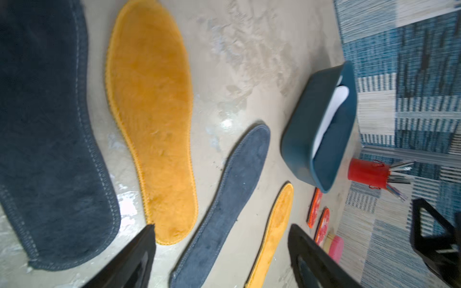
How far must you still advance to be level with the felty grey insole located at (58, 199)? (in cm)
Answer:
2.8 cm.
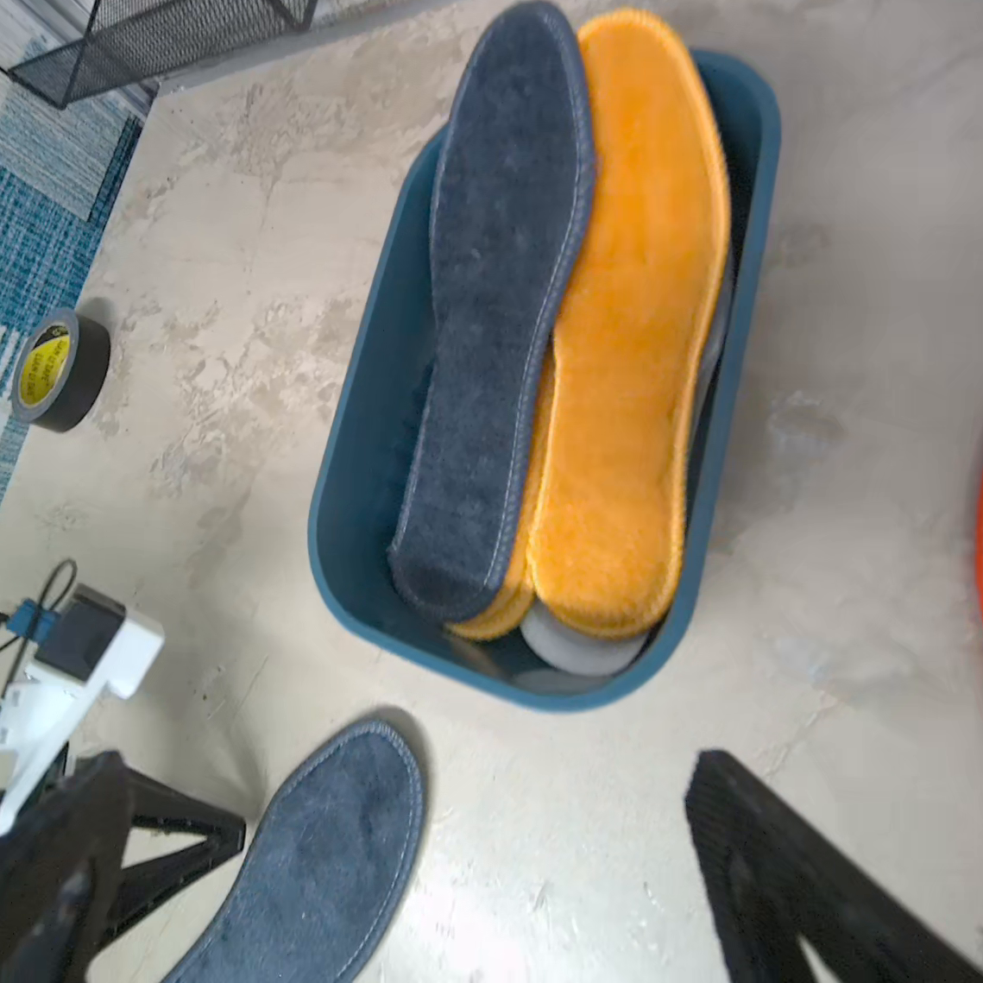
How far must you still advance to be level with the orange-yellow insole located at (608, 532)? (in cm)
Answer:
14.0 cm.
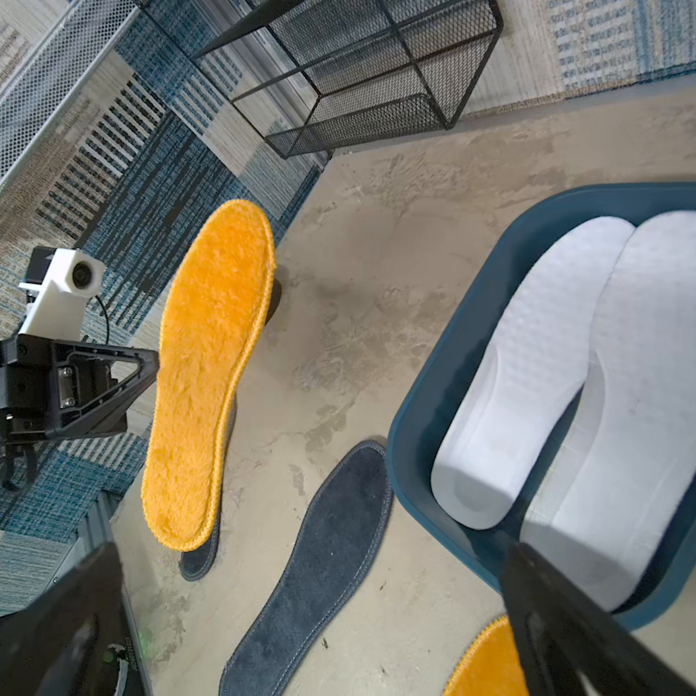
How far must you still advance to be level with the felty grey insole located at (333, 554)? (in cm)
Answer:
16.7 cm.
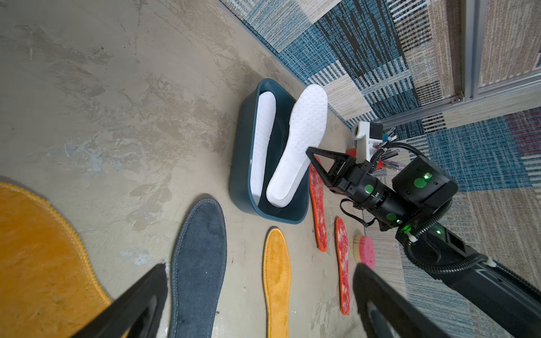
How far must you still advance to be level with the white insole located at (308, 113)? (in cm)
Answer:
31.5 cm.
